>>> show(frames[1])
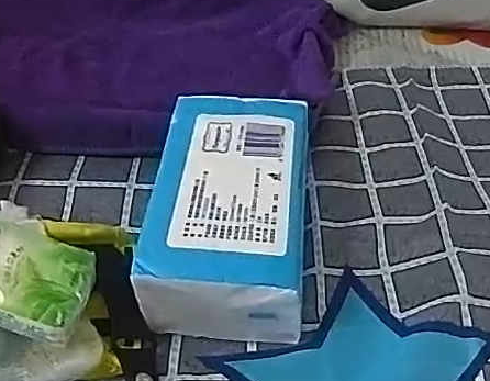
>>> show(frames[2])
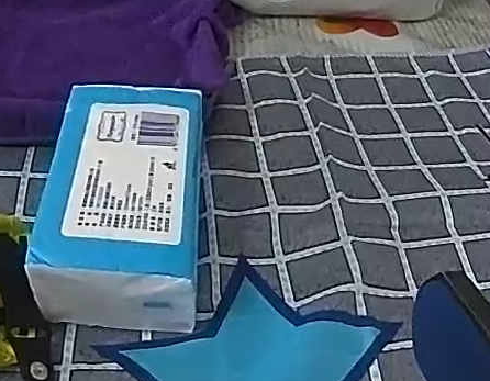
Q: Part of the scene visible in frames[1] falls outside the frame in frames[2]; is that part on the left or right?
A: left
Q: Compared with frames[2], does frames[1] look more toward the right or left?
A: left
